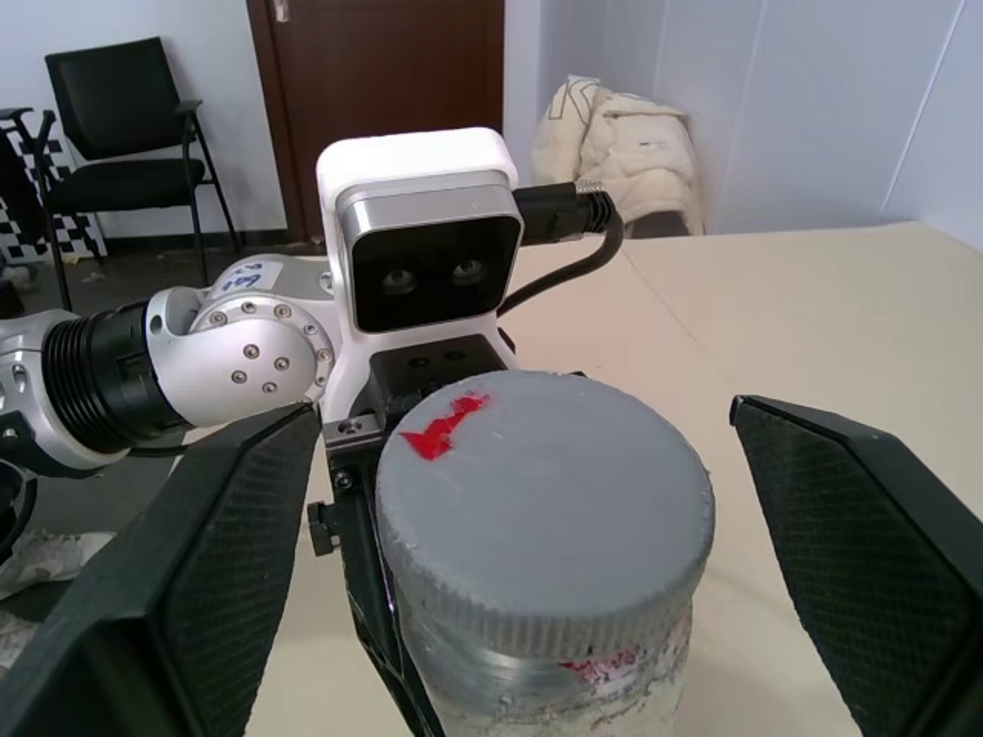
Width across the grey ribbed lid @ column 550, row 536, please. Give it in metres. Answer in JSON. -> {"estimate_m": 0.04}
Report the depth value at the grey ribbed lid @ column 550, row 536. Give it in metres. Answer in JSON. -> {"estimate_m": 0.08}
